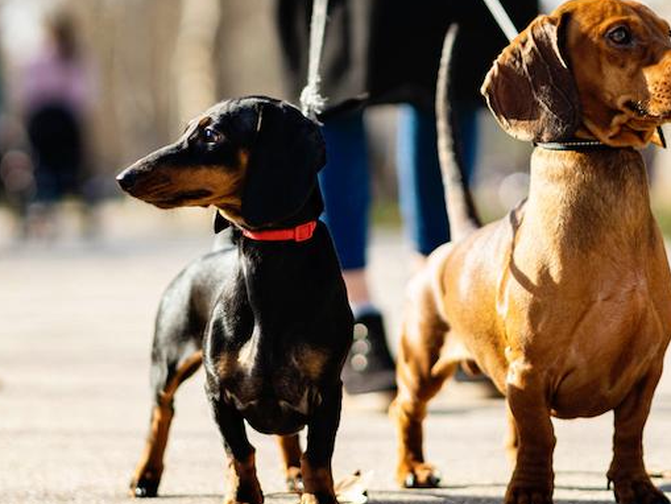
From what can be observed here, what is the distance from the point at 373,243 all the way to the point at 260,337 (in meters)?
20.7

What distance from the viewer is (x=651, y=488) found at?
7.12 metres

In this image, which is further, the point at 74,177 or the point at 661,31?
the point at 74,177

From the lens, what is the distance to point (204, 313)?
7.15m

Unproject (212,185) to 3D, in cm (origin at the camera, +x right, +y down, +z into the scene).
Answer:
(-25, -13, 645)

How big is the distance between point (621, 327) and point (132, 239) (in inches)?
936

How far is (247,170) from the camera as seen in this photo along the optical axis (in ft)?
21.4

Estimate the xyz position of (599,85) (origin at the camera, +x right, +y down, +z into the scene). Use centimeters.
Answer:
(56, -35, 677)

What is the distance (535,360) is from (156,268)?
16203mm

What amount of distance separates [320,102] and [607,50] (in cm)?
131

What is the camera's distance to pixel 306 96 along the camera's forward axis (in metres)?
7.95

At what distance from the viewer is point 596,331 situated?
22.1ft

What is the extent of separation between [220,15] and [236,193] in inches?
1181

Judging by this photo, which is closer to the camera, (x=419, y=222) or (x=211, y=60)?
(x=419, y=222)

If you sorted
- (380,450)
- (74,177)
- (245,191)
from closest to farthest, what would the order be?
(245,191), (380,450), (74,177)

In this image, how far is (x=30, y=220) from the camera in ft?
102

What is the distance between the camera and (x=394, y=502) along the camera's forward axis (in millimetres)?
7538

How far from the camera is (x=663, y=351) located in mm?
7028

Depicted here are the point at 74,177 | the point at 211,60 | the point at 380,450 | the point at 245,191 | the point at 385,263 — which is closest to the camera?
the point at 245,191

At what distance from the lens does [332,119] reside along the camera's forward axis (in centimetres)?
1029

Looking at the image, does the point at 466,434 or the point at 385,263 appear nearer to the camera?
the point at 466,434

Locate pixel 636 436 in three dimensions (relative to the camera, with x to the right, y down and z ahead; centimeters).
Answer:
(66, 41, 702)

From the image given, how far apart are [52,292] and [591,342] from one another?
41.8ft
